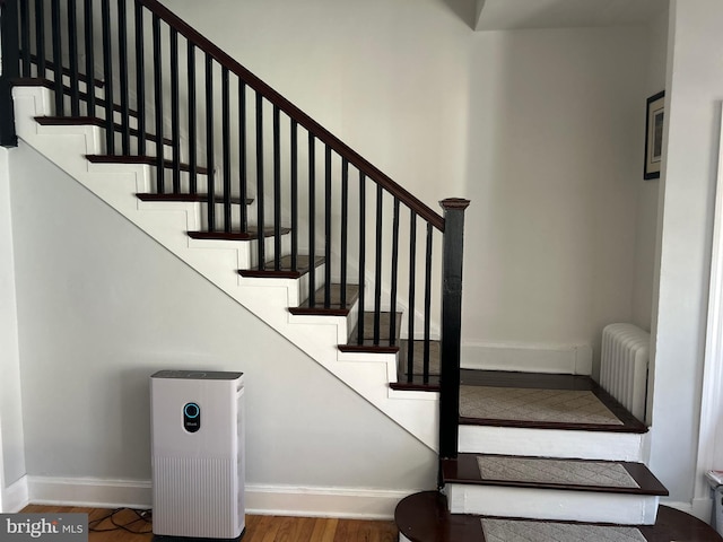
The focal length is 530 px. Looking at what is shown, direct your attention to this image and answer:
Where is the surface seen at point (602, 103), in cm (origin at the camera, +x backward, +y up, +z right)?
(-331, 104, 150)

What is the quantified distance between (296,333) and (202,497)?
838 millimetres

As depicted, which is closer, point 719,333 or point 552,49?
point 719,333

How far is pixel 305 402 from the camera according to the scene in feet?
8.57

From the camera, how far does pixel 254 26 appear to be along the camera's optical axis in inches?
135

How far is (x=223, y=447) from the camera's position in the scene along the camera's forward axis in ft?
7.79

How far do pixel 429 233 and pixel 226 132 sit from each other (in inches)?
41.6

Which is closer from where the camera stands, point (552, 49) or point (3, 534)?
point (3, 534)

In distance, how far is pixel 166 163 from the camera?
2.75m

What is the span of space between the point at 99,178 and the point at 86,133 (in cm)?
22

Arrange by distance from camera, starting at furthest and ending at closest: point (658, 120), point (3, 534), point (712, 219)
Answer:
point (658, 120) > point (712, 219) > point (3, 534)

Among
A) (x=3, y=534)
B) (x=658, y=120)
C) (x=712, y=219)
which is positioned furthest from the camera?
(x=658, y=120)

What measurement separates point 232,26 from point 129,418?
247 centimetres

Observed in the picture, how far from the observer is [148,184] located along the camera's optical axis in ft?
8.45

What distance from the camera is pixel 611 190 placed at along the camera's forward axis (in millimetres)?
3359

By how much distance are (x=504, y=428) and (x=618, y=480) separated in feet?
1.72

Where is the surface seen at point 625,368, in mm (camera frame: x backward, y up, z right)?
(-2871, -526, 1419)

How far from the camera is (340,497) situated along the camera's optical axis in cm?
262

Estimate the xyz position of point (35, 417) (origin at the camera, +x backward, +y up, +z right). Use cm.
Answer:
(-271, -74, -166)

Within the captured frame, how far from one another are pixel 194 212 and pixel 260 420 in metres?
1.06

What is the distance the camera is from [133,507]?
8.80 feet

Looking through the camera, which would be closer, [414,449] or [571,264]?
[414,449]

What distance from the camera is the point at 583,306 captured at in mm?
3439
